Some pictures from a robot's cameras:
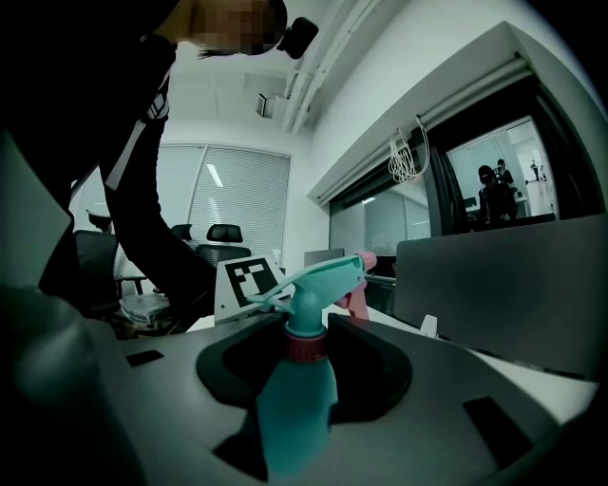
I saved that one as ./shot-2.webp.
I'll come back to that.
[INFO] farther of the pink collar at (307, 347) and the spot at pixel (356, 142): the spot at pixel (356, 142)
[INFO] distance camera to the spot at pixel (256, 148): 1.66 meters
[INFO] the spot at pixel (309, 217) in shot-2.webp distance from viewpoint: 1.83 meters
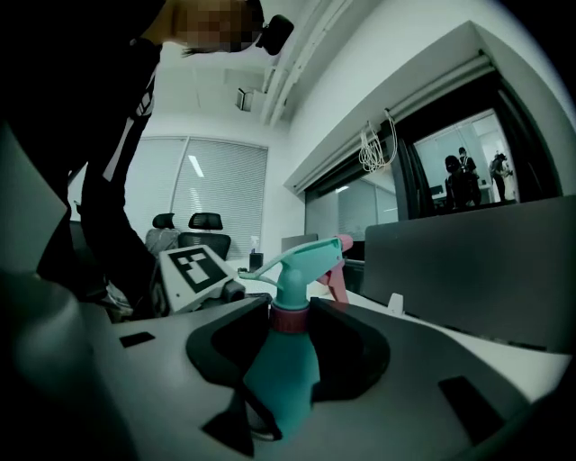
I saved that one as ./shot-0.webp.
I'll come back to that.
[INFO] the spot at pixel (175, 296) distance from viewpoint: 0.08 meters
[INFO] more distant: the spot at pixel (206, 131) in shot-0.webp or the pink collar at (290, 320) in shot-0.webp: the spot at pixel (206, 131) in shot-0.webp
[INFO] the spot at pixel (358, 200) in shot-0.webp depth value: 1.22 meters
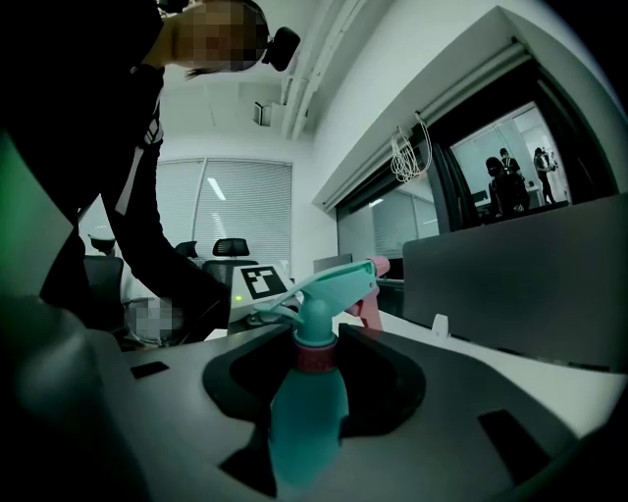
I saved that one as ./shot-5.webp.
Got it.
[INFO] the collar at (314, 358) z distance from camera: 0.09 meters
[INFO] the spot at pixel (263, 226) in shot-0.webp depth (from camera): 1.72 meters
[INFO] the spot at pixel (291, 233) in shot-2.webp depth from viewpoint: 1.75 meters
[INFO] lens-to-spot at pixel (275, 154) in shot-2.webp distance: 1.75 meters
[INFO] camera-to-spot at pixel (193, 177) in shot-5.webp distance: 1.45 meters
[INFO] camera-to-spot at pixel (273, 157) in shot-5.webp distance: 1.76 meters
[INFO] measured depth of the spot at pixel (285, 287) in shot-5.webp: 0.19 meters
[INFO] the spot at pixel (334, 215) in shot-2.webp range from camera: 1.87 meters
